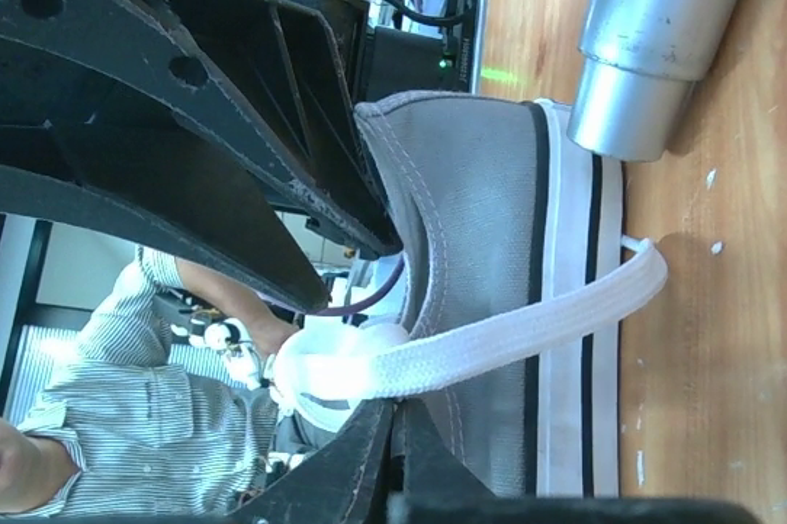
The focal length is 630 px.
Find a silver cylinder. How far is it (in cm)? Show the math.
Location: (655, 25)
Endpoints: (581, 50), (703, 77)
Size in pixels = sqrt((703 - 581)**2 + (77 - 50)**2) = 125 px
Real size ~ 2.8 cm
Distance = focal length * real size / size in pixels = 630 * 2.8 / 125 = 14.1 cm
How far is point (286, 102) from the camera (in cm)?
18.2
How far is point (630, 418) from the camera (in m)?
0.162
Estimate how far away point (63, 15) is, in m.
0.128
